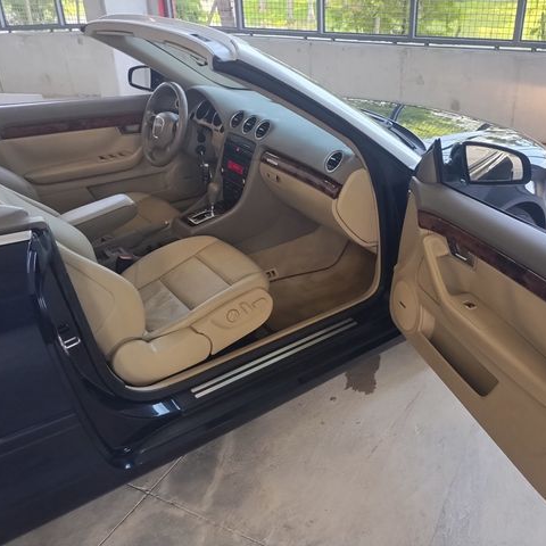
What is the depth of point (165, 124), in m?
2.290
